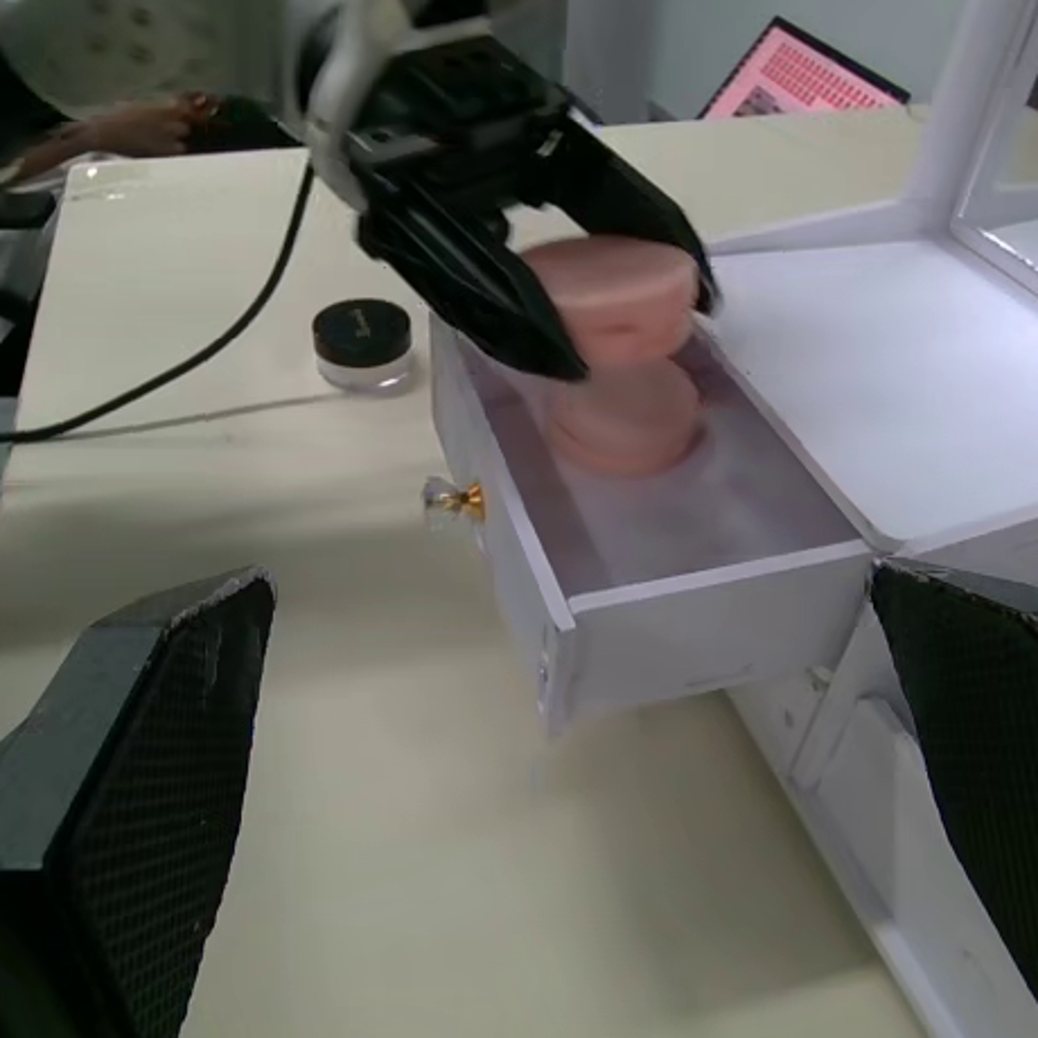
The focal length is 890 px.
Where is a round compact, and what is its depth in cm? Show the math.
Position in the image: (362, 337)
Endpoints: (317, 346), (411, 346)
Size in the image = 411 - 317 = 94 px
Actual size ~ 5.0 cm
Depth = focal length * actual size / size in the image = 890 * 5.0 / 94 = 47.3 cm
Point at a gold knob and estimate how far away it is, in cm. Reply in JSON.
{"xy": [445, 502], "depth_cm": 28.5}
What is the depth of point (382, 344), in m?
0.472
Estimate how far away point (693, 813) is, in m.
0.300
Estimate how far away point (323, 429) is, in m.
0.452
